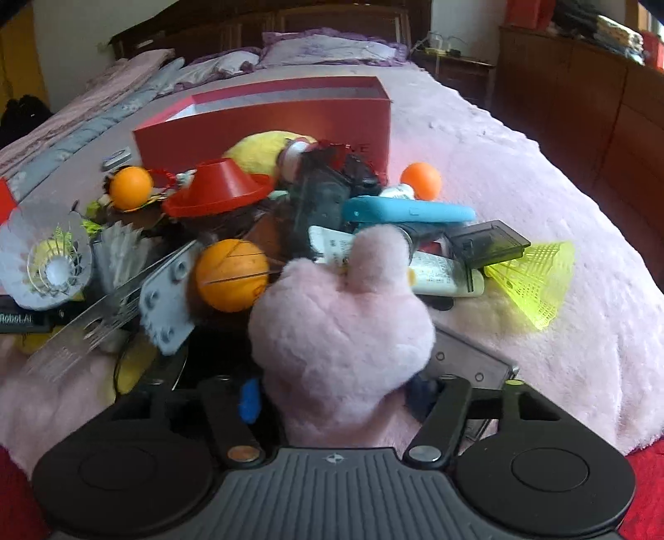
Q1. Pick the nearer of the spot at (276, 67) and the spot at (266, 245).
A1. The spot at (266, 245).

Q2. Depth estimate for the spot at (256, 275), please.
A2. 15.3 cm.

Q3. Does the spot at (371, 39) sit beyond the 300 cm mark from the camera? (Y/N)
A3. N.

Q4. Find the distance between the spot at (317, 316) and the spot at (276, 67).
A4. 150.4 cm.

